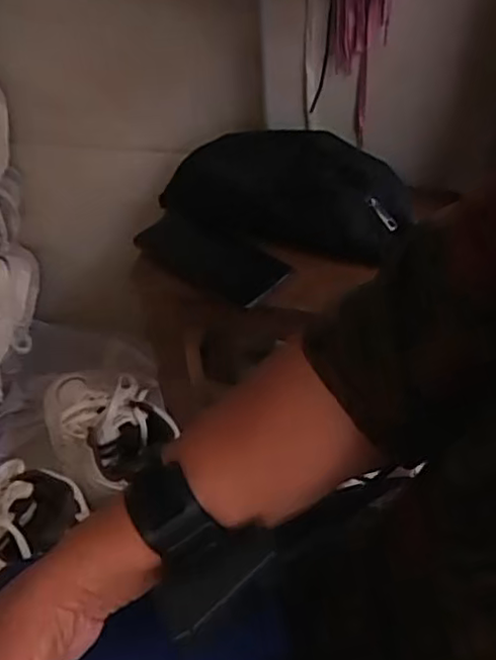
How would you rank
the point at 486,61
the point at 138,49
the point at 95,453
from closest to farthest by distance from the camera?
the point at 486,61, the point at 95,453, the point at 138,49

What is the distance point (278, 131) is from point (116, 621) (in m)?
0.522

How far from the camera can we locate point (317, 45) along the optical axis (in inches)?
26.13

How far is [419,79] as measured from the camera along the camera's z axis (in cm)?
67.7

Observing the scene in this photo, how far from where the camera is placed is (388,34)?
2.087ft

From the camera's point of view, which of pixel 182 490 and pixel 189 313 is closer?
pixel 182 490

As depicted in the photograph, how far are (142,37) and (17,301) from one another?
0.404 m

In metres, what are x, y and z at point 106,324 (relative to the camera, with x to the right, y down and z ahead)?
(-0.257, -0.010, 1.190)

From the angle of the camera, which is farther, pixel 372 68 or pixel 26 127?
pixel 26 127

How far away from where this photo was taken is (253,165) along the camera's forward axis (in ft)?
2.276

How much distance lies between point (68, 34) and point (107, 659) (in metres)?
0.740

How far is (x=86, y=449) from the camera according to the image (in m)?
0.736

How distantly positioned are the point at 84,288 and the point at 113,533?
2.673 ft

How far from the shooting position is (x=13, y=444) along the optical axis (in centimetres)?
100.4

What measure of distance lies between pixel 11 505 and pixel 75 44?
58.3 centimetres

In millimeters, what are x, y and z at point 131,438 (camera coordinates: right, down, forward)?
(-137, 127, 776)

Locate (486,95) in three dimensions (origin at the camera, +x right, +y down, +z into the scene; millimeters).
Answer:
(258, -254, 682)

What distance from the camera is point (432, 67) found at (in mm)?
667

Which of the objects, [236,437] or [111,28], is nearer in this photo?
[236,437]

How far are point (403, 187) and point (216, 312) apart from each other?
0.234 meters

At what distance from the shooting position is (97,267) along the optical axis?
110.0 cm

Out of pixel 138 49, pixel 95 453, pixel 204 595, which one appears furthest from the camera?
pixel 138 49

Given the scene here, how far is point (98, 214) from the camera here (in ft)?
3.343
